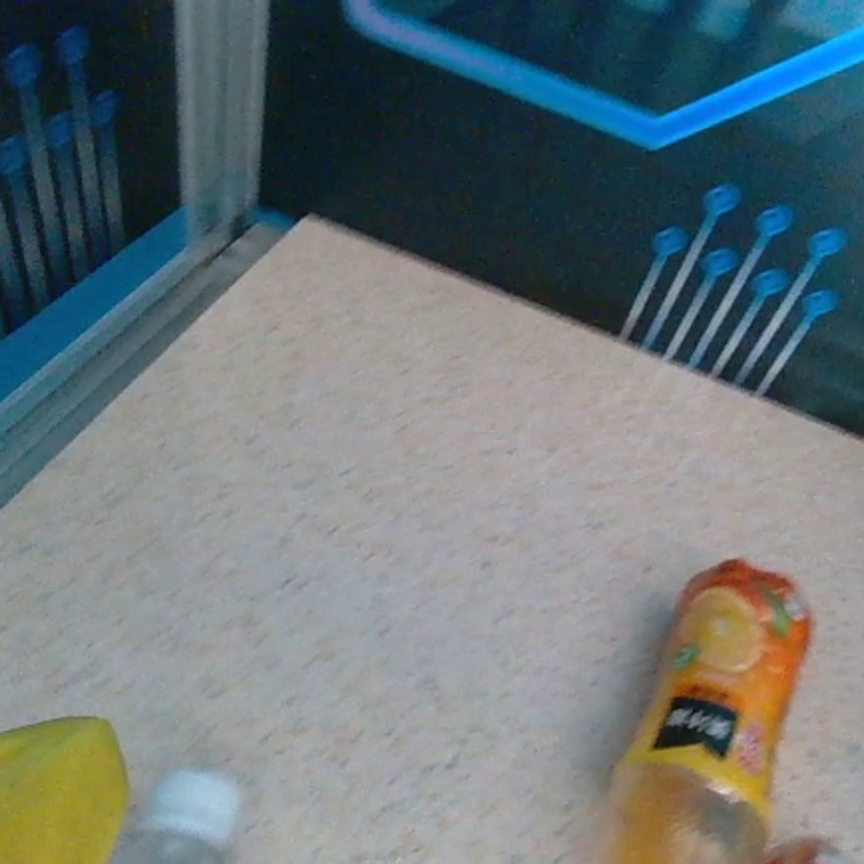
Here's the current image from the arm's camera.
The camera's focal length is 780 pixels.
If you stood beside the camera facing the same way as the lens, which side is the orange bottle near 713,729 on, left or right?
right
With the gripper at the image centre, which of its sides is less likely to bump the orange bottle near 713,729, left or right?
left
